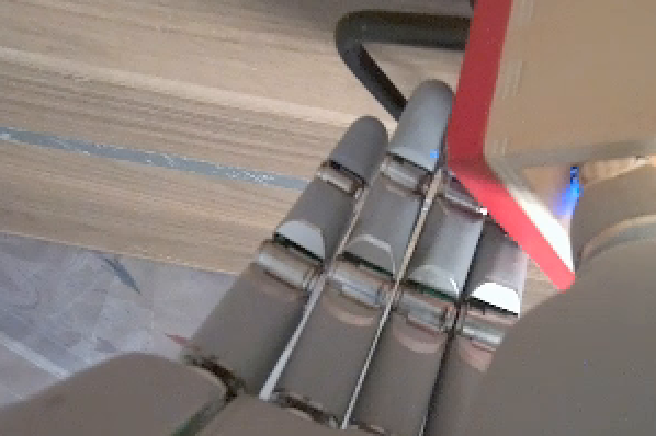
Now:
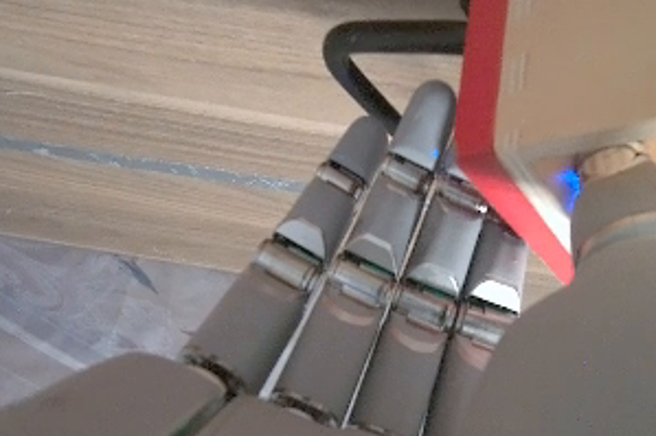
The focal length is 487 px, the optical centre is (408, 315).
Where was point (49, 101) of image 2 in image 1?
[2, 77]
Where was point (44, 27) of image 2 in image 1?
out of view
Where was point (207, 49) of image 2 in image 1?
[170, 14]
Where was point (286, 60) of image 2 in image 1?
[263, 28]
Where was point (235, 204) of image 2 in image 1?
[218, 200]
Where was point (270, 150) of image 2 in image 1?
[252, 138]
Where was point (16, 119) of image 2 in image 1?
out of view
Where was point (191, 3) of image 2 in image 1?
out of view
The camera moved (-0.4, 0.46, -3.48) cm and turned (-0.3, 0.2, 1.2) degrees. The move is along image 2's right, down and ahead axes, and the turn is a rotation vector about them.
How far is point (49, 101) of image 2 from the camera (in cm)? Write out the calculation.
In image 1: (2, 77)
Lens distortion: small, but non-square pixels can throw off triangulation
Estimated depth ≈ 29.5 cm
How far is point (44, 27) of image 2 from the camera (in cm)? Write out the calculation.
In image 1: out of view, so can't triangulate
Estimated depth ≈ 23.5 cm
